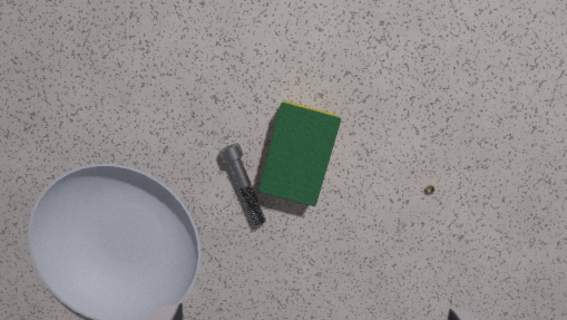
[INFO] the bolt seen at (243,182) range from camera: 17.7 in.
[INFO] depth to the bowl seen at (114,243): 19.3 in.
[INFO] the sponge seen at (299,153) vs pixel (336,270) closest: The sponge seen at (299,153).
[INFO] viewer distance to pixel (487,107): 17.3 in.
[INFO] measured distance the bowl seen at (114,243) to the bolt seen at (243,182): 7.3 in.
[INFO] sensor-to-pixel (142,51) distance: 17.5 in.
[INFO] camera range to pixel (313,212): 18.7 in.
